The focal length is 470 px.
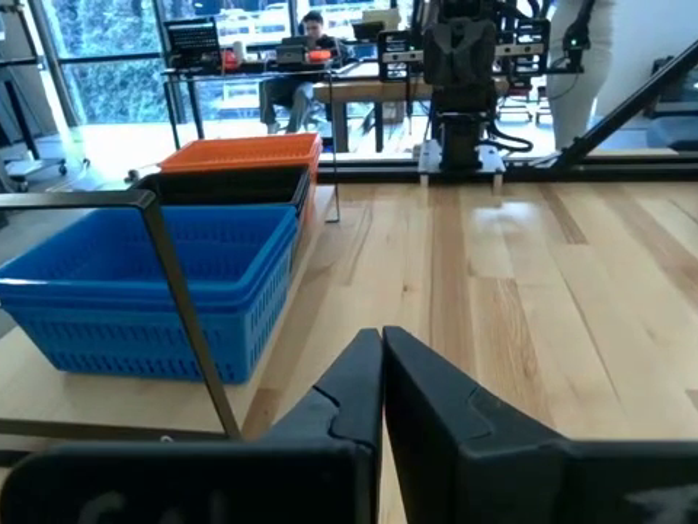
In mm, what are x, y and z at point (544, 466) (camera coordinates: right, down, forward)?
(16, 17, 38)

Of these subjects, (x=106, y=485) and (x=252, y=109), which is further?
(x=252, y=109)

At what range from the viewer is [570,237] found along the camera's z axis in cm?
53.1

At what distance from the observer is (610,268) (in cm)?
46.6

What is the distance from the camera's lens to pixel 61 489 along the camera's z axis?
1.40 inches

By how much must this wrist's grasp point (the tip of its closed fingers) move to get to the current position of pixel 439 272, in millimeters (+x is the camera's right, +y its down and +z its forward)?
(84, -9, 368)

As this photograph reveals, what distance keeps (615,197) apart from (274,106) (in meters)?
3.111

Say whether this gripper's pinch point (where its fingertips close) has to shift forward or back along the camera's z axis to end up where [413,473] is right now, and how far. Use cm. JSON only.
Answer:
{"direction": "back", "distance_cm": 3.2}

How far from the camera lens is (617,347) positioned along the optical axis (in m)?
0.359

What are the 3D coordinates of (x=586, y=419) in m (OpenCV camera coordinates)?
(0.149, 0.099, 0.297)

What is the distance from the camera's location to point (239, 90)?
3.630 m

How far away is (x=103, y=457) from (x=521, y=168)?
2.448 feet

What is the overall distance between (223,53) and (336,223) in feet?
10.406

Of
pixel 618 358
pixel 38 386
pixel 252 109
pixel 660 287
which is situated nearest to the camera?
pixel 38 386

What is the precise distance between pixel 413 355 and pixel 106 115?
188.96 inches

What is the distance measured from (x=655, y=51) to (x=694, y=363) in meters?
4.044

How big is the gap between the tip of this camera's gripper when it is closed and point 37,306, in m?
0.247

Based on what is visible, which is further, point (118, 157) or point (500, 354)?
point (118, 157)

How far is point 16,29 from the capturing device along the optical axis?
144.34 inches

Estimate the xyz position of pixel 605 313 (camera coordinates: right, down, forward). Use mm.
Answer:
(215, 43, 398)

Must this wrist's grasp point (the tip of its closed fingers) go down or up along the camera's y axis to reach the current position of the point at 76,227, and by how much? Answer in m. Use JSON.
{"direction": "up", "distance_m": 0.045}

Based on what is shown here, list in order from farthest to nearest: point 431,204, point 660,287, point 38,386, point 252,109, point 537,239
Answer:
1. point 252,109
2. point 431,204
3. point 537,239
4. point 660,287
5. point 38,386

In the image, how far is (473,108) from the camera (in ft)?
2.248

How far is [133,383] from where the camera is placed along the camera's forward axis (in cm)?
28.5

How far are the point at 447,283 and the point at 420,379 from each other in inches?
15.36

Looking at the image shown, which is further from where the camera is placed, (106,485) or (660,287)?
(660,287)

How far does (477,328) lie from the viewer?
15.35 inches
